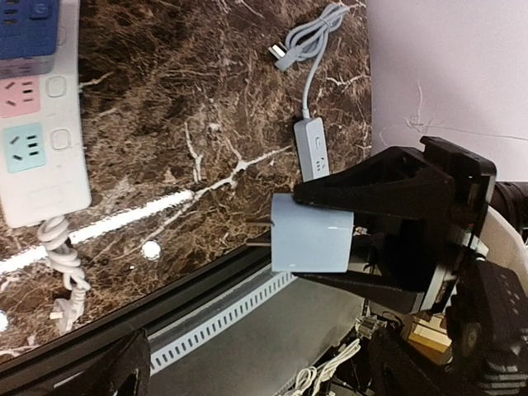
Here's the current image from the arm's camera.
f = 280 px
Question: If we only count the gripper's forward direction, how far is the plug seen at column 312, row 233 from the fingertips? A rough figure will do. Tell me briefly.
Answer: Something like 6 centimetres.

